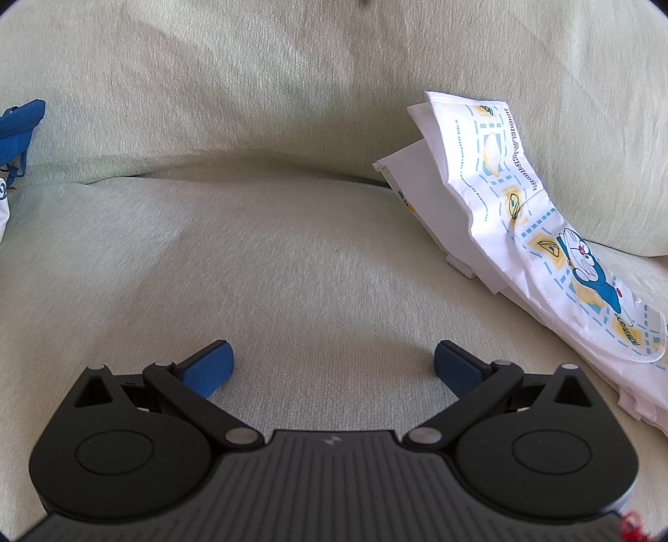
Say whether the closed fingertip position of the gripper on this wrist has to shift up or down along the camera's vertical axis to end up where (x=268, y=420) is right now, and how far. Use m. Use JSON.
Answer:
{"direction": "down", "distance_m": 0.031}

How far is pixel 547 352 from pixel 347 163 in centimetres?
27.1

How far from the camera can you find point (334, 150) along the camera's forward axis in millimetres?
273

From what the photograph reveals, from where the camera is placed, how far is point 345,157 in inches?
10.93

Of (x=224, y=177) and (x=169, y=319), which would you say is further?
(x=224, y=177)

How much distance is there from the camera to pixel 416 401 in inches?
4.69

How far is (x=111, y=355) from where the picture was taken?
0.376 feet

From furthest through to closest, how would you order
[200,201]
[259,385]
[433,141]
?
[200,201]
[433,141]
[259,385]

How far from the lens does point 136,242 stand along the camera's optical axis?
0.614 feet

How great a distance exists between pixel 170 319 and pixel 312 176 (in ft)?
0.73

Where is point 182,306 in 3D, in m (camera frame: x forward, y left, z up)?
(0.148, 0.092, -0.018)

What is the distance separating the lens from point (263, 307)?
0.509ft

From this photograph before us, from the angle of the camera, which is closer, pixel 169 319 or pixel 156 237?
pixel 169 319

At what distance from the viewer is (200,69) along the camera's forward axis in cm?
20.6

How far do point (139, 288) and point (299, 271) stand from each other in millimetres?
118

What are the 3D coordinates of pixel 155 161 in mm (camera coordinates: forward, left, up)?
(277, 234, 157)

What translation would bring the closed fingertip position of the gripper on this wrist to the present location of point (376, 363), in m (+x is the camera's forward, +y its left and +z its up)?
(0.004, -0.025, -0.011)

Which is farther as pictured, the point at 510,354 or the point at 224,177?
the point at 224,177

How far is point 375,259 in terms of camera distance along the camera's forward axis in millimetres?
195

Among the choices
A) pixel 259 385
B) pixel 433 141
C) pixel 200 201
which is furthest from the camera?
pixel 200 201

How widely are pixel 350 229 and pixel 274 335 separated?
0.12m

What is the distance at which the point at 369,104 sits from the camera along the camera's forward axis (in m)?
0.23

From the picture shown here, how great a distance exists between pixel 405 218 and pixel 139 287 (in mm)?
236

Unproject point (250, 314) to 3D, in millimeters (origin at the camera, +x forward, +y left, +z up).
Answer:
(150, 47, -22)

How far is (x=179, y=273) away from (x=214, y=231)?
0.05 meters

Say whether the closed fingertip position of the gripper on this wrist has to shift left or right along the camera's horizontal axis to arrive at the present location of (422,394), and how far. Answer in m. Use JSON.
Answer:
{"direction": "right", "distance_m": 0.048}

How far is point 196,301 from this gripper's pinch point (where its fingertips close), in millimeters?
88
